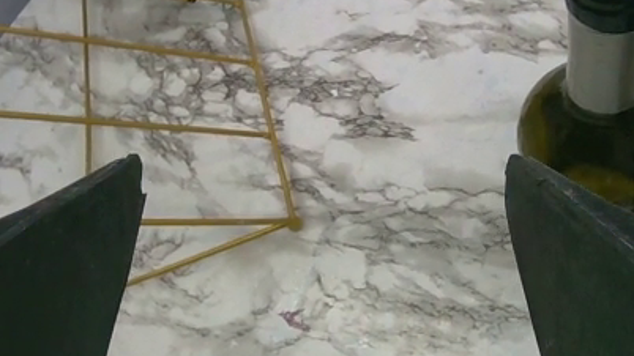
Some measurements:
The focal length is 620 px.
[request] What's the horizontal offset of the upright dark green wine bottle located at column 604, row 104 from the tool tip in this view?
[A] right by 0.105 m
[B] left by 0.105 m
[reply] [A]
